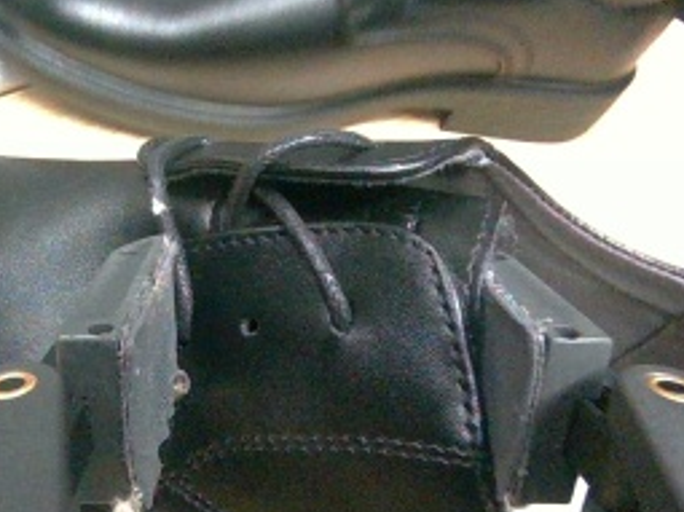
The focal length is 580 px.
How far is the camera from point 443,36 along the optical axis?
0.775 ft

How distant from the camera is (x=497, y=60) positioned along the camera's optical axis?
0.254 meters

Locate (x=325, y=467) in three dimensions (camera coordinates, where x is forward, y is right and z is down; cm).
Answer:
(9.0, -0.3, 3.3)

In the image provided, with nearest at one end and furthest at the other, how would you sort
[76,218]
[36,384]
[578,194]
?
[36,384] → [76,218] → [578,194]

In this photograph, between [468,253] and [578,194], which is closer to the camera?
[468,253]

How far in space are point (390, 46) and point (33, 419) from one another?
208 mm

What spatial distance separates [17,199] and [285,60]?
0.132 m

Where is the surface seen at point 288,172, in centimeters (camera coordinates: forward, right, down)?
(10.5, -1.0, -1.5)

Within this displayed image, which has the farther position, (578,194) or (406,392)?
(578,194)

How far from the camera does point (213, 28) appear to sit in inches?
8.27

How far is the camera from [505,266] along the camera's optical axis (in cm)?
9.9

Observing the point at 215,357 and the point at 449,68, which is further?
the point at 449,68

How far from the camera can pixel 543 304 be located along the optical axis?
0.087 m

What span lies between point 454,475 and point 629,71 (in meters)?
0.253

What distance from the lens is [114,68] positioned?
21.1cm

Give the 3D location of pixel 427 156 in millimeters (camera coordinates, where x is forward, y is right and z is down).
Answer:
(107, 15, -18)

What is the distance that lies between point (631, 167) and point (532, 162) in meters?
0.053

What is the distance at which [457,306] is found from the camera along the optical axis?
0.312 ft

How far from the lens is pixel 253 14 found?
212mm

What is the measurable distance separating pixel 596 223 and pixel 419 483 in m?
0.215

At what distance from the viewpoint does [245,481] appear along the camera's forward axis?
0.299 ft

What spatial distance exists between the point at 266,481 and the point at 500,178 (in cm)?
6.7

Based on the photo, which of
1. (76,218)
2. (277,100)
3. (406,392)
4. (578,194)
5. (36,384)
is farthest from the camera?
(578,194)
